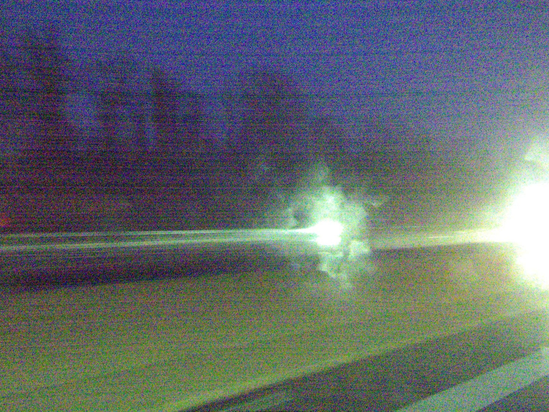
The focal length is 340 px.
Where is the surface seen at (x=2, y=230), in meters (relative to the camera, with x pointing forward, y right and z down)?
(25.54, -20.47, 1.75)

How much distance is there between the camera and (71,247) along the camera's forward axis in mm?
18209

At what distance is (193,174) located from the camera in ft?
135

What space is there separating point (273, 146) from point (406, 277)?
199 ft

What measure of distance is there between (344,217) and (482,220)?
42.5 m

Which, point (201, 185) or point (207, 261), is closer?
point (207, 261)

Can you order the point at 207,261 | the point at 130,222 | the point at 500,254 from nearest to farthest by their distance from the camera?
1. the point at 207,261
2. the point at 500,254
3. the point at 130,222

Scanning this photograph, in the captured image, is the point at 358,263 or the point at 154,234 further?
the point at 154,234

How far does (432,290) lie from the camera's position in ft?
14.3

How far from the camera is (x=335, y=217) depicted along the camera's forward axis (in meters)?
53.0

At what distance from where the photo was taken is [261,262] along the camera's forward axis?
4278 mm

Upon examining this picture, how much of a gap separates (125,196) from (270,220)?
18070mm

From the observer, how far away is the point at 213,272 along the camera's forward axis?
3025mm

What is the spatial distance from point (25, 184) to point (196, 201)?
18.8 meters

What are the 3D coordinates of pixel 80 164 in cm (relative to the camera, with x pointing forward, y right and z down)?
(4123, -2366, -483)

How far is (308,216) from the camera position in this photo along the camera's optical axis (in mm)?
50416

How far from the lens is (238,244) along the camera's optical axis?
19.4 m

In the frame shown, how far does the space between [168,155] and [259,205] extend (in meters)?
13.9

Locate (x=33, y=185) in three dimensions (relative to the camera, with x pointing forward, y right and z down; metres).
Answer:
(35.78, -25.45, -2.04)

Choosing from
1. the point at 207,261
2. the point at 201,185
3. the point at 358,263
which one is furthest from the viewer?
the point at 201,185

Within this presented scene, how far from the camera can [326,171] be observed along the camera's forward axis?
6083 cm

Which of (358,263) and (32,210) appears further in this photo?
(32,210)

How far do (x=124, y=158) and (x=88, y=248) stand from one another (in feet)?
83.7
